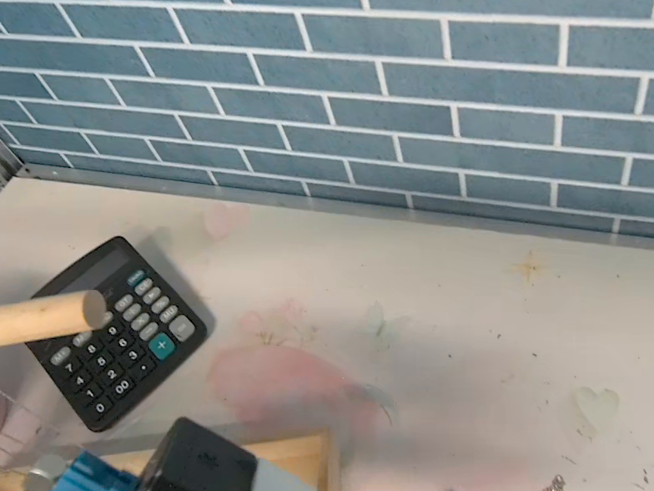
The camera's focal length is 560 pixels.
viewer distance to the spot at [235, 115] ... 60.5 cm
the spot at [260, 67] depth value ... 53.9 cm
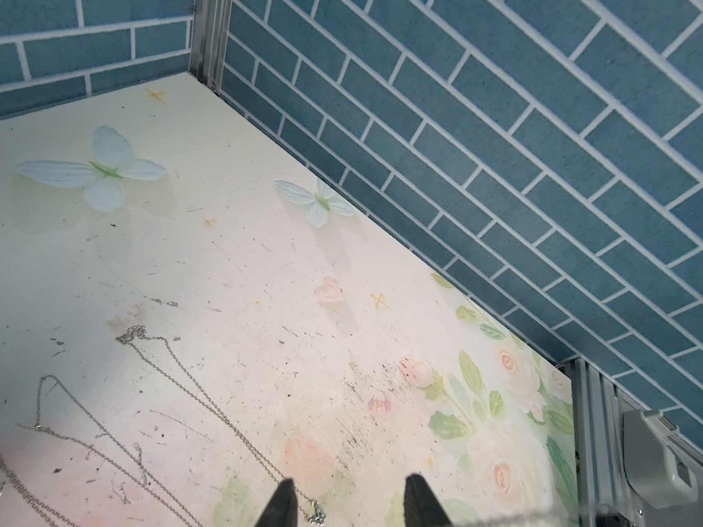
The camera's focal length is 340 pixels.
viewer distance to the spot at [443, 312] ... 44.7 cm
the spot at [322, 200] depth value ... 46.1 cm
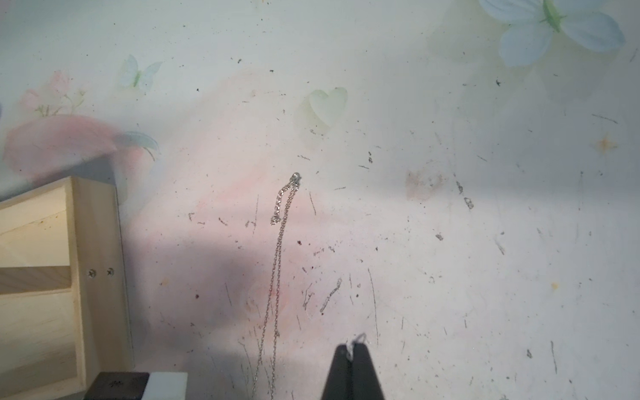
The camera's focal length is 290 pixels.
viewer distance to the clasp at [295, 180] ... 24.7 cm
the spot at [213, 154] depth value ... 26.8 cm
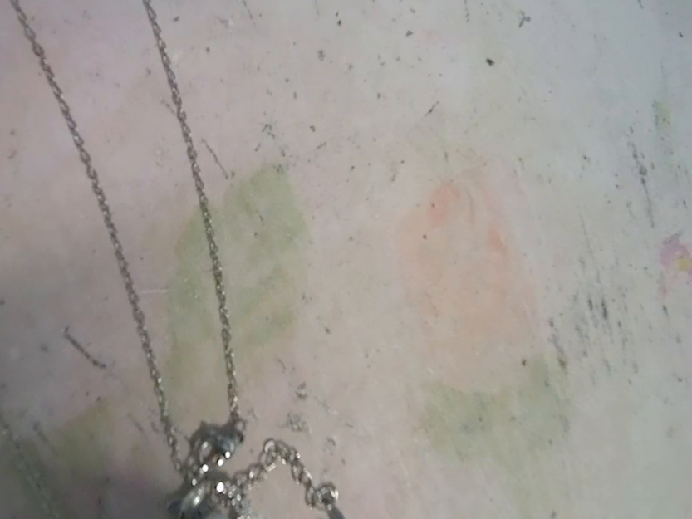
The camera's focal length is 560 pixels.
viewer distance to the floral mat at [559, 61] ... 17.4 cm
the spot at [485, 483] depth value ... 14.0 cm
